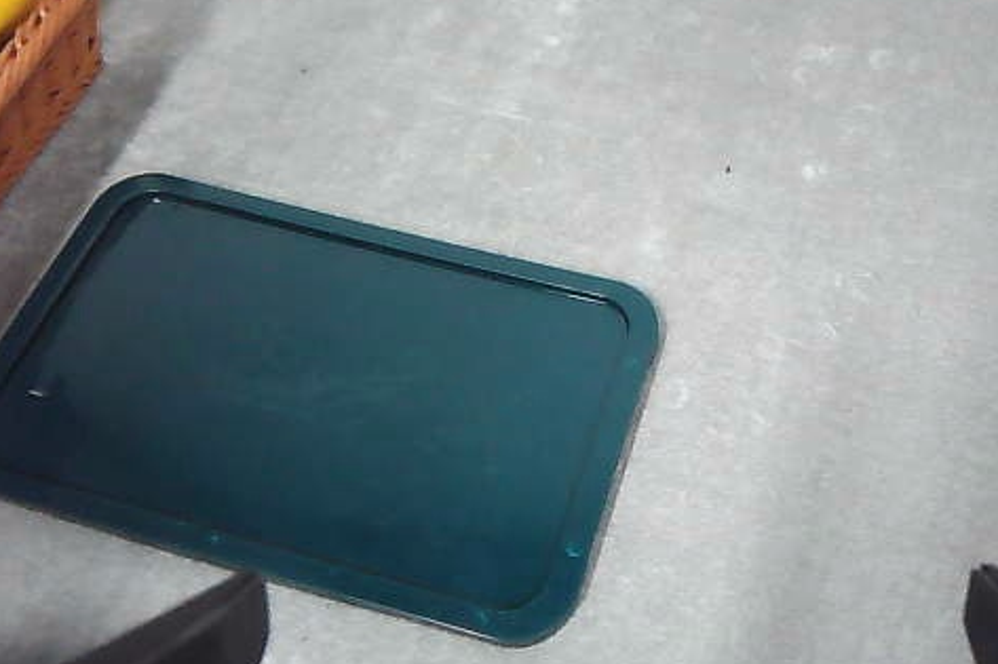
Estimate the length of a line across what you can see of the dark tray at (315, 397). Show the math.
True size: about 27.3 cm
Edges: (18, 312), (619, 480)
Size in pixels = sqrt((619 - 18)^2 + (480 - 312)^2) = 624 px
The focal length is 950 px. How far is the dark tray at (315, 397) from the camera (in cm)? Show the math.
Distance = focal length * true size / size in pixels = 950 * 27.3 / 624 = 41.6 cm
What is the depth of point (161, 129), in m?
0.478
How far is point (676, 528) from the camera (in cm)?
37.3
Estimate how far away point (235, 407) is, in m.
0.396
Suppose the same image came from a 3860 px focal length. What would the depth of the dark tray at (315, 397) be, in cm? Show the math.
Distance = focal length * true size / size in pixels = 3860 * 27.3 / 624 = 168.9 cm
